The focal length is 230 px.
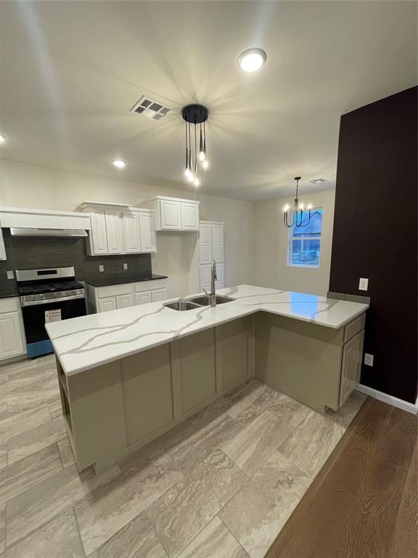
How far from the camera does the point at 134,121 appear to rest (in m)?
2.24

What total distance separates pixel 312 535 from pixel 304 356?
3.82 feet

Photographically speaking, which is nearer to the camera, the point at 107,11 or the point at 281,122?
the point at 107,11

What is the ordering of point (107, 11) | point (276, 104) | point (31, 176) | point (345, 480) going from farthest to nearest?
1. point (31, 176)
2. point (276, 104)
3. point (345, 480)
4. point (107, 11)

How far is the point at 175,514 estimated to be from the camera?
1316 millimetres

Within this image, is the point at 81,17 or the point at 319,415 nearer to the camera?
the point at 81,17

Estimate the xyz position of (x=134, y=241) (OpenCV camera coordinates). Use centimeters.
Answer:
(-129, -65, 399)

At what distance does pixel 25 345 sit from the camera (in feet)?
9.96

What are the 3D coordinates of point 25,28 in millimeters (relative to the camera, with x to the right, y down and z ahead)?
(-1027, -1395, 1283)

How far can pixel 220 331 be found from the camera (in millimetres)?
2160

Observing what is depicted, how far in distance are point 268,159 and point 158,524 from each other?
12.8ft

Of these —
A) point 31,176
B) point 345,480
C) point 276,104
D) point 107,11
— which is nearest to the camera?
point 107,11

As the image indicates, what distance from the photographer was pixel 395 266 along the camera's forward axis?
2.02 metres

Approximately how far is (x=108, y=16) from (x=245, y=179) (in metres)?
3.35

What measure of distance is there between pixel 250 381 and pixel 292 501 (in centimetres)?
119

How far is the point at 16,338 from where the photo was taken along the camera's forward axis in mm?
2959

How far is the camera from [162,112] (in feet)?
6.84

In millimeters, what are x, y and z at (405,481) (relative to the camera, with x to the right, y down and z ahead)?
(1268, 1306, 1485)

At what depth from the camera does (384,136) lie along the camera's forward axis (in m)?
1.99

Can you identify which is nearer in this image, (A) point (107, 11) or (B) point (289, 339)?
(A) point (107, 11)

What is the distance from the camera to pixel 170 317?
1.91 meters

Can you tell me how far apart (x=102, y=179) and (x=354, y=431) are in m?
4.66

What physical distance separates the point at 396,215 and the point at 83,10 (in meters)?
2.54
